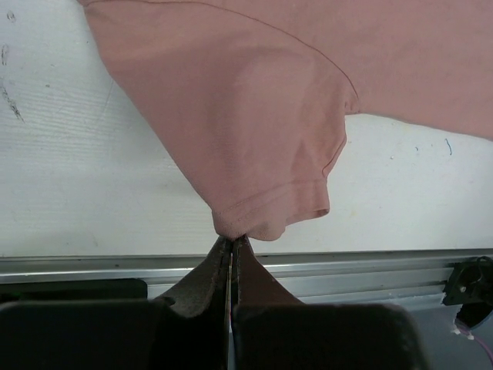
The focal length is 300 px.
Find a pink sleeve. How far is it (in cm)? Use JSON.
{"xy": [243, 103], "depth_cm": 20.6}
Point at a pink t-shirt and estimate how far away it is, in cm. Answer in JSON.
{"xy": [245, 86], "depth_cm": 20.9}
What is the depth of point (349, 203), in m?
0.313
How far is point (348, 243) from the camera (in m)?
0.337
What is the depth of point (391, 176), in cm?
31.6
